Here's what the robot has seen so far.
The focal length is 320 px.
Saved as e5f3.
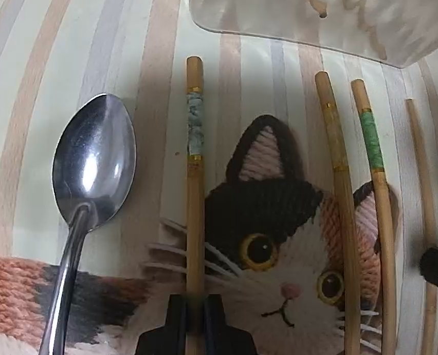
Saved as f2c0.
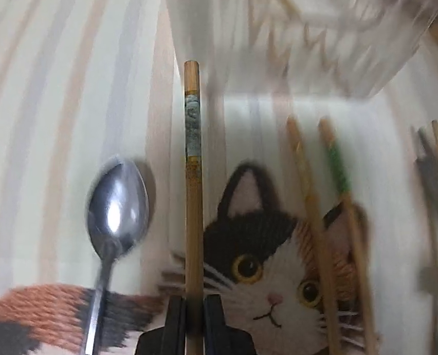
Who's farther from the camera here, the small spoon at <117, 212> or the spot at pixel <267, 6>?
The small spoon at <117, 212>

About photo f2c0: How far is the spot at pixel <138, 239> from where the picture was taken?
16.9 centimetres

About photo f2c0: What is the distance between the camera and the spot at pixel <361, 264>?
17.3 centimetres

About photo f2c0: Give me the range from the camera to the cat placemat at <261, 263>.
17.1 centimetres

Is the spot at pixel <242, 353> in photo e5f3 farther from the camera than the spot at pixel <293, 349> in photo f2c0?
No

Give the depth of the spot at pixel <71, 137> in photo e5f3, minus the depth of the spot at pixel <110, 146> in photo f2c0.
-7.6 centimetres

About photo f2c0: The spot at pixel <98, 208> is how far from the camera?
16.3 centimetres

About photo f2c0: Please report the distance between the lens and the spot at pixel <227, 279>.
16.7 centimetres

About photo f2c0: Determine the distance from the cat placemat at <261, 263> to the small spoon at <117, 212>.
8.4 centimetres

